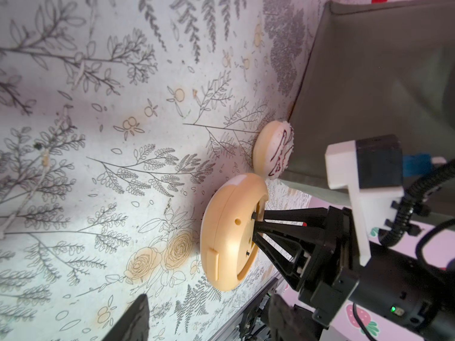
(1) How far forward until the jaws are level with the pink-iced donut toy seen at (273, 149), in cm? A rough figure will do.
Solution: 15 cm along the approach axis.
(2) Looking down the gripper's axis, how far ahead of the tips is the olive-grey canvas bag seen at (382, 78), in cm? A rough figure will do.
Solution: Roughly 20 cm.
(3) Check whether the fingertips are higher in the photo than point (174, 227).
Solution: No.
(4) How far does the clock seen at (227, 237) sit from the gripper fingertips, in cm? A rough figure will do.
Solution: It's 7 cm.
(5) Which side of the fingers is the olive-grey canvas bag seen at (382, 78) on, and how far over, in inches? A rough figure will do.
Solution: 8 in right, approximately.
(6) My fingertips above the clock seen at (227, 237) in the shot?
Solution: No.
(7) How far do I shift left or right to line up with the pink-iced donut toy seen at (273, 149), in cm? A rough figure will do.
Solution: Around 7 cm right.
